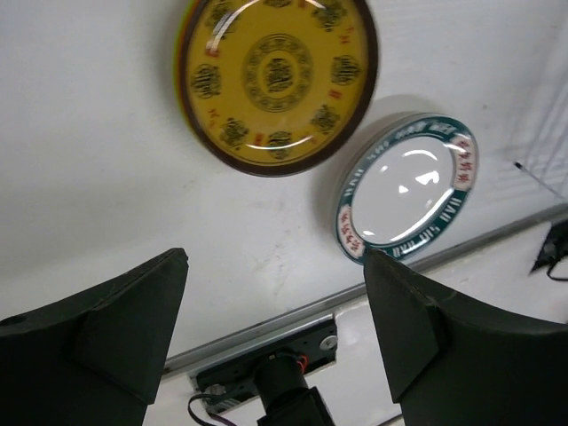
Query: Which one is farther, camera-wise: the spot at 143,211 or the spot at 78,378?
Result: The spot at 143,211.
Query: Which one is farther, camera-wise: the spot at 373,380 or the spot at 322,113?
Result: The spot at 373,380.
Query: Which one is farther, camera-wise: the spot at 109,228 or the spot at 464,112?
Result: The spot at 464,112.
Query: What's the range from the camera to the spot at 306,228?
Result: 37.4 cm.
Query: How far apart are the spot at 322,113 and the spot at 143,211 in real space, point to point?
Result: 17.0 cm.
